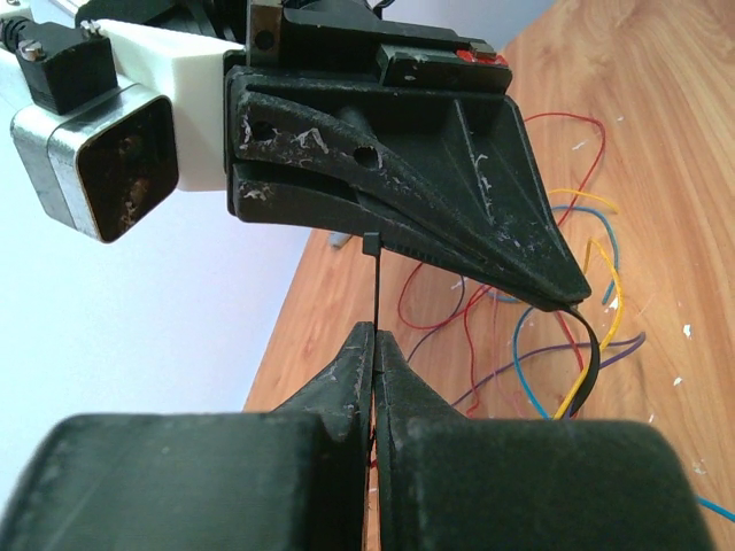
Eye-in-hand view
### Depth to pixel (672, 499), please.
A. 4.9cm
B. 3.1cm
B

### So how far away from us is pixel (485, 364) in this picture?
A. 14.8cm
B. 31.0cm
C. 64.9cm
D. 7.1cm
B

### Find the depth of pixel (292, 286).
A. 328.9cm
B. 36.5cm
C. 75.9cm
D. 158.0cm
C

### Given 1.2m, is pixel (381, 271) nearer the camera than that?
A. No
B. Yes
B

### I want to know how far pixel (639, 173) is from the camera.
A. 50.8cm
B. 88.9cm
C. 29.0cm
C

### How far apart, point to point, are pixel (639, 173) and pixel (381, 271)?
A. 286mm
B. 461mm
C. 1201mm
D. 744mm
A

